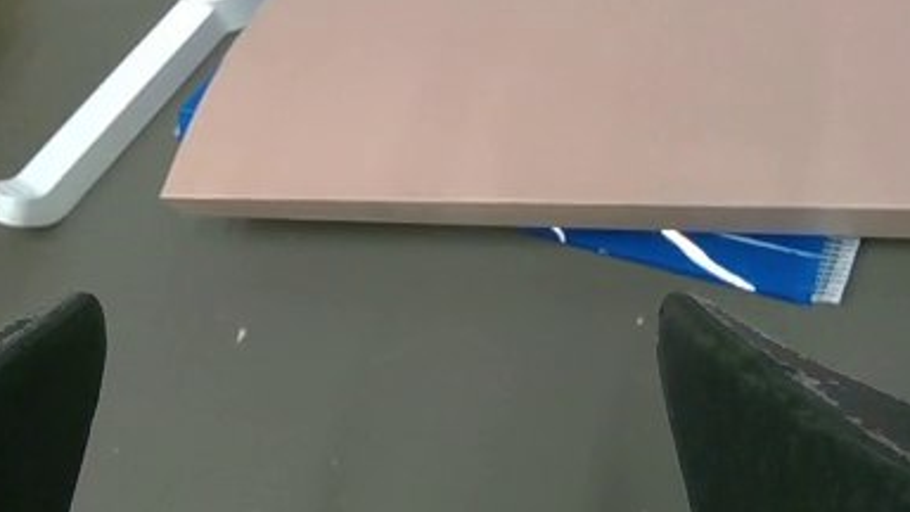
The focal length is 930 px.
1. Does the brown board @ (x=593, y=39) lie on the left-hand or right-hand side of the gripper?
Right
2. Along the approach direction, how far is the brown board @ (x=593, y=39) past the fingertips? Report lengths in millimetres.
~226 mm
